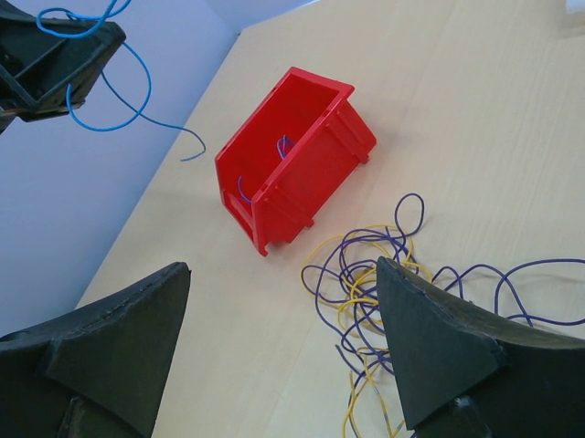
Relative to my fingers, the red plastic bin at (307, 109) is on my right.
The along-axis distance from the fingertips to the red plastic bin works out to 30.4 cm.
